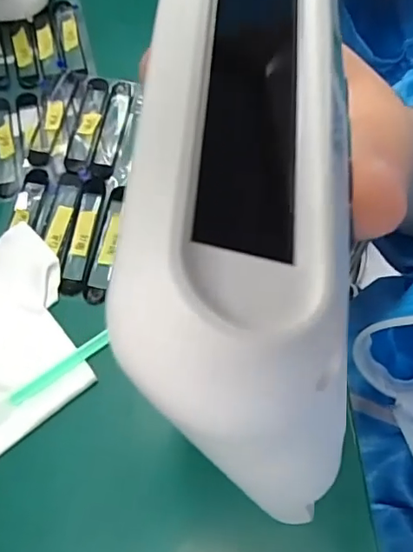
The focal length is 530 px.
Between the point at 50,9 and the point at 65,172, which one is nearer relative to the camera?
the point at 65,172

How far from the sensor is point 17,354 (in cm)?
28.7

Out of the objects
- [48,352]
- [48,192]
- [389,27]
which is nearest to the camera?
[48,352]

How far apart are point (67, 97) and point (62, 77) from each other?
0.050ft

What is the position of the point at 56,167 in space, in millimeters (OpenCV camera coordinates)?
(-98, -70, 345)

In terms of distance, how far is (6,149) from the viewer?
1.155ft

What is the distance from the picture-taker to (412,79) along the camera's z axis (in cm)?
30.8

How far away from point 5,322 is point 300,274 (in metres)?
0.26

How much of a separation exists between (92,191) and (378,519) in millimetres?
268

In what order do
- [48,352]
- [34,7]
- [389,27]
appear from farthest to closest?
[389,27] → [34,7] → [48,352]

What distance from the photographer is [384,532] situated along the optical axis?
31.1cm

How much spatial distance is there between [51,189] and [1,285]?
7.5 cm

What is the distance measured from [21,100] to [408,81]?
0.25 meters

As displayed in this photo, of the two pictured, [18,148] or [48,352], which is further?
[18,148]

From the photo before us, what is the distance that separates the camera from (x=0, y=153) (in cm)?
35.1

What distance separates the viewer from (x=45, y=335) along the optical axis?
29.6cm

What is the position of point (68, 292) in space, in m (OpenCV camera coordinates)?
(-0.083, 0.010, 0.313)

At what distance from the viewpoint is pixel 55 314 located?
0.999 ft

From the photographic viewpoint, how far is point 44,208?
1.102 feet

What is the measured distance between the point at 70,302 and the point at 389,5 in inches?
12.81

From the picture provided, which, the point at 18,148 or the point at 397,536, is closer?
the point at 397,536

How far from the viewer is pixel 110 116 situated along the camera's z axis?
35.6 cm

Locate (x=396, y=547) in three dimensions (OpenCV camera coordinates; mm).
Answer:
(112, 159, 306)
